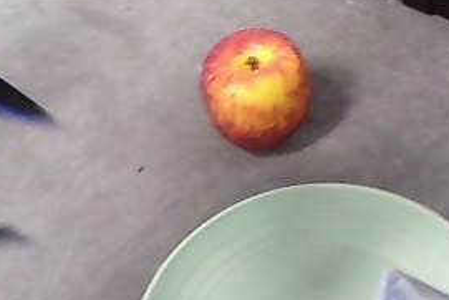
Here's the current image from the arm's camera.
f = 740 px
Input: teleop here, will the apple fit between the pads at 3 centimetres open?
Output: no
Input: If I'm looking through this camera, how far away is the apple, in centimeters? Leave out the unit.
Output: 46.0
